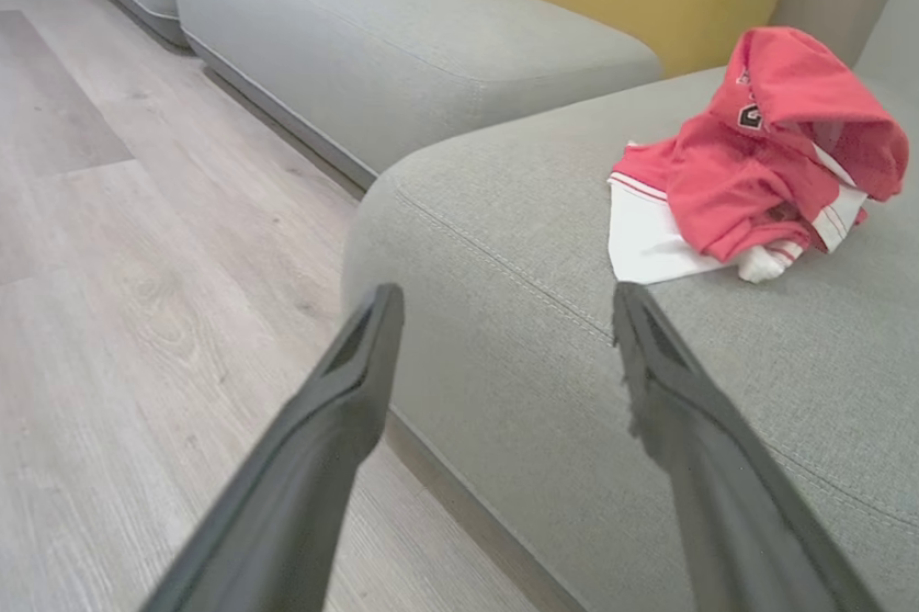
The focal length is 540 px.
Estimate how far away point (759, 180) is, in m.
0.387
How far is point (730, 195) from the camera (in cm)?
38.6
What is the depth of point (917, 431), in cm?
32.0
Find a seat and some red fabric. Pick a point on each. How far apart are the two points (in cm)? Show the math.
Seat: pixel (863, 353), depth: about 35.7 cm
Red fabric: pixel (741, 176), depth: about 38.7 cm
Difference across the image: about 14.3 cm
Depth difference = 38.7 - 35.7 = 3.0 cm
Straight-line distance = sqrt(difference across the image^2 + depth difference^2) = sqrt(14.3^2 + 3.0^2) = 14.6 cm
